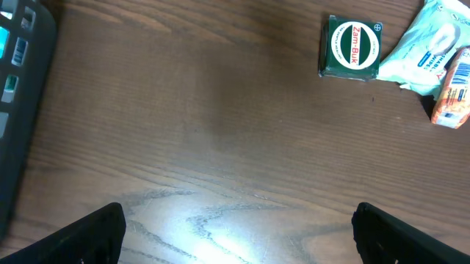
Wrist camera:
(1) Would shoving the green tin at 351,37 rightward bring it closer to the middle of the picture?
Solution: no
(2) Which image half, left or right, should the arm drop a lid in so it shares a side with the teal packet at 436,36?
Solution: right
